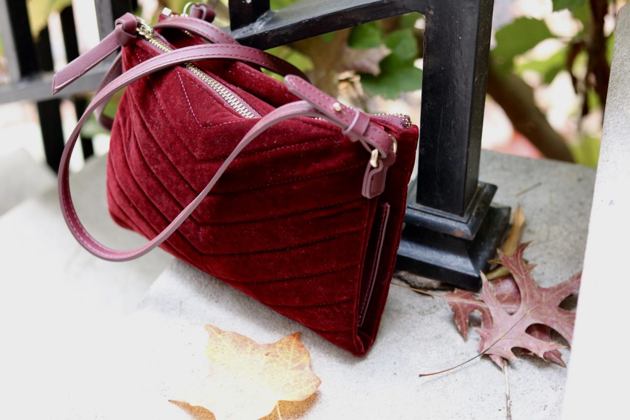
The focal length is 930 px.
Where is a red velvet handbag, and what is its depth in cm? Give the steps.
Pixel: (249, 173)
Opposite edges: (83, 54), (390, 278)
Size in pixels = sqrt((390 - 83)^2 + (278 - 54)^2) = 380 px
True size ≈ 25.7 cm
Distance from the camera = focal length * true size / size in pixels = 930 * 25.7 / 380 = 62.9 cm
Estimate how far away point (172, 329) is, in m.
0.667
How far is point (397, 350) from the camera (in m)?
0.649
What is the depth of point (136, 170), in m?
0.685
